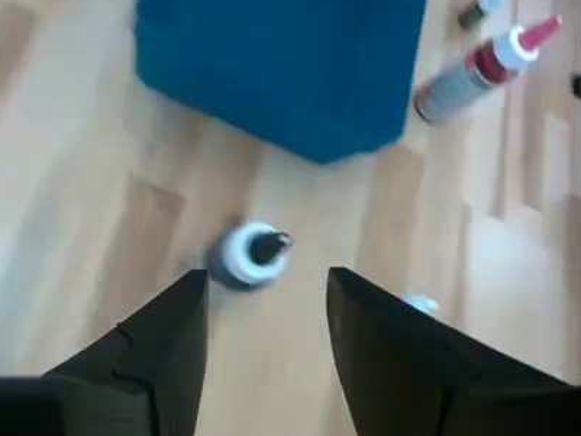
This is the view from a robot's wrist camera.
farthest of the point at x=468, y=178 and the point at x=384, y=433	The point at x=468, y=178
depth of the point at x=513, y=84	19 inches
the point at x=184, y=3 depth (from camera)	14 inches
